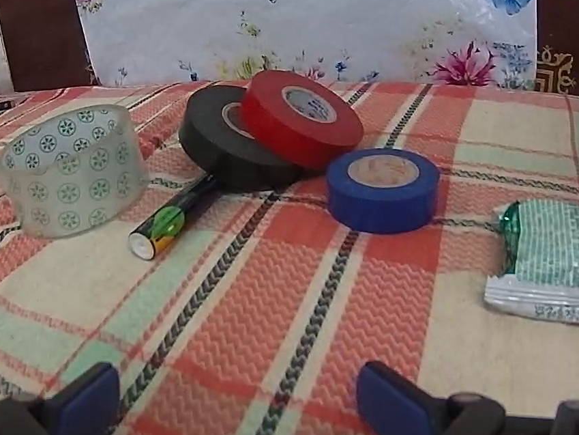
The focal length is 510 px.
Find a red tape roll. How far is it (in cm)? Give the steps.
Pixel: (290, 114)
Opposite edges: (246, 91), (353, 148)
Size in the image = sqrt((353 - 246)^2 + (148 - 91)^2) = 121 px
True size ≈ 6.5 cm
Depth = focal length * true size / size in the image = 510 * 6.5 / 121 = 27.4 cm
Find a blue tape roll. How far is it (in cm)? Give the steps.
Pixel: (381, 191)
Opposite edges: (329, 191), (437, 191)
Size in the image = 437 - 329 = 108 px
True size ≈ 5.0 cm
Depth = focal length * true size / size in the image = 510 * 5.0 / 108 = 23.6 cm
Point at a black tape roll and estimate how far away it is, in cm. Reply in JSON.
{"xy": [215, 138], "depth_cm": 25.7}
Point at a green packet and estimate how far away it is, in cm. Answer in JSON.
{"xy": [563, 271], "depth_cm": 15.6}
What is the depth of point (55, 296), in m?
0.22
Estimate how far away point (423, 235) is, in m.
0.22
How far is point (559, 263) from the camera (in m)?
0.16
